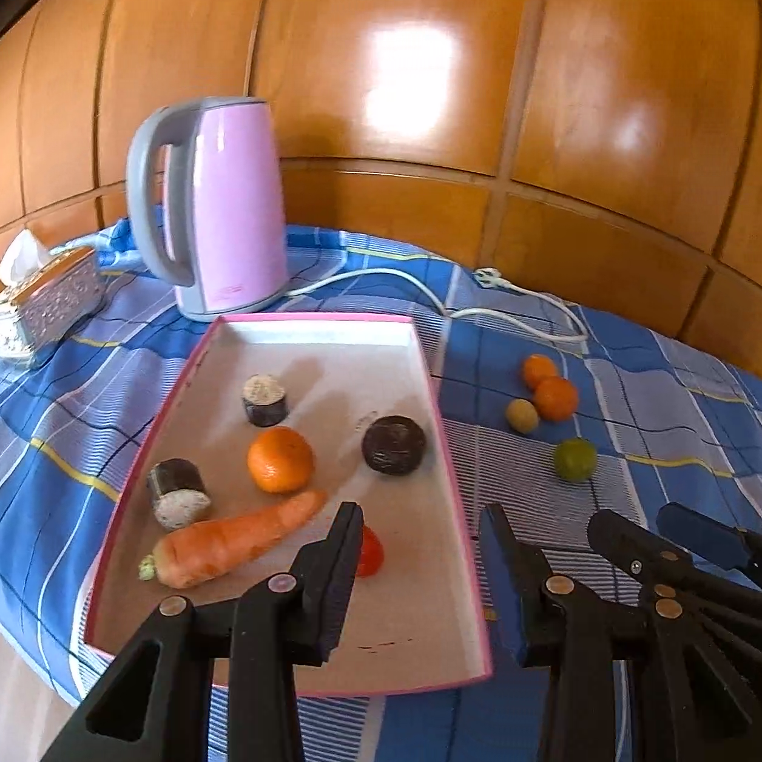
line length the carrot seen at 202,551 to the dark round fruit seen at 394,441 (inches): 5.1
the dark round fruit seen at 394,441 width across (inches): 1.5
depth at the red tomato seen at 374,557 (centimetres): 17.4
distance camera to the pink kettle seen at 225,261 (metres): 0.319
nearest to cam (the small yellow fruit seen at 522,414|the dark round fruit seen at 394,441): dark round fruit
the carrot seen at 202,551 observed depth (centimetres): 14.8
